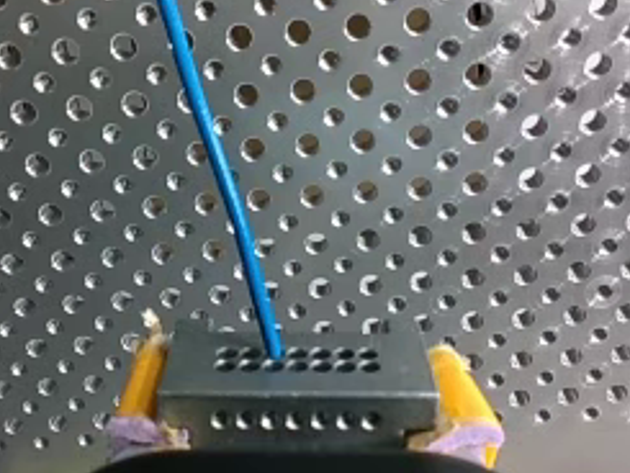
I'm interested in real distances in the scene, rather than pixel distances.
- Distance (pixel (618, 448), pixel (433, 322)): 10.6 centimeters
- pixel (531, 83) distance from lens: 27.1 centimeters
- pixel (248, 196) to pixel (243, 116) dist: 3.1 centimeters
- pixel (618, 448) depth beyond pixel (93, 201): 5.2 centimeters
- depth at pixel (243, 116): 27.6 centimeters
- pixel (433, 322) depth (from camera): 31.4 centimeters
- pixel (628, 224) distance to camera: 29.6 centimeters
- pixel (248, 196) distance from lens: 28.9 centimeters
